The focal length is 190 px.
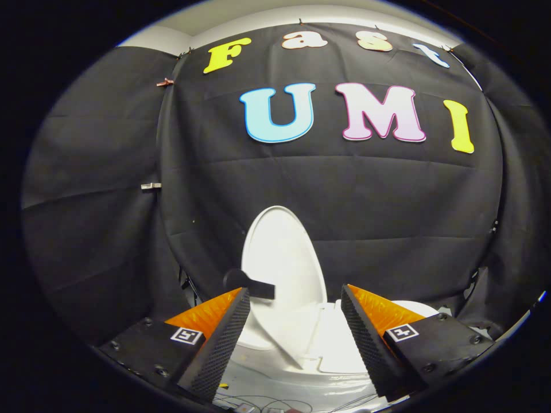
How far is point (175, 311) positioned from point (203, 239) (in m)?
0.665

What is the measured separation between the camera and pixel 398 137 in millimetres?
596

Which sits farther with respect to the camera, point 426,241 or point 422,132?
point 426,241

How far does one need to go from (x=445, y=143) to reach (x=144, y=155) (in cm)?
143.1

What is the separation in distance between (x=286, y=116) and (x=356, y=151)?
0.337 m

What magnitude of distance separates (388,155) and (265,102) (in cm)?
58.7

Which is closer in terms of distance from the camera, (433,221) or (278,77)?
(433,221)

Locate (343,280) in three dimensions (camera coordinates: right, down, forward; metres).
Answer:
(0.315, 0.401, 0.785)

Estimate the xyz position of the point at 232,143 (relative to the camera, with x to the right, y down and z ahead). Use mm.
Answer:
(-202, -329, 797)

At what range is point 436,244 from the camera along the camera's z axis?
0.622 meters

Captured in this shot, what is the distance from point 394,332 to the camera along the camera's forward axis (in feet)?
0.190

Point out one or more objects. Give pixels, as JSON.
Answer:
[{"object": "white toilet lid", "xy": [282, 258]}]

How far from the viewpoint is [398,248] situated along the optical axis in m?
0.686

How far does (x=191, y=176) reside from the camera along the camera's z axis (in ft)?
2.908

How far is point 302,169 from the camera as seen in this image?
2.431 feet

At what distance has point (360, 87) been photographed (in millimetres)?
588

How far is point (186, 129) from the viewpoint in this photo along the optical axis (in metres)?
0.831

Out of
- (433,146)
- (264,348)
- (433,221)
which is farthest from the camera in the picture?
(433,221)
